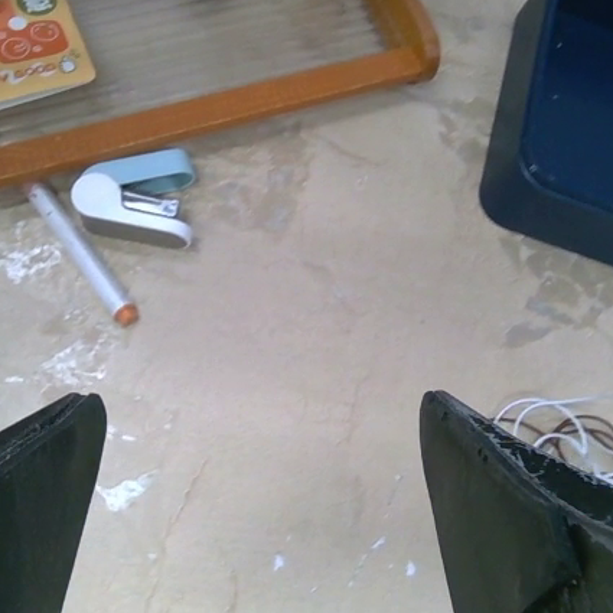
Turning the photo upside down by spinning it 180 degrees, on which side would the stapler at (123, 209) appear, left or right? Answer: right
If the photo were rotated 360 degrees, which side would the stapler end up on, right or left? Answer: left
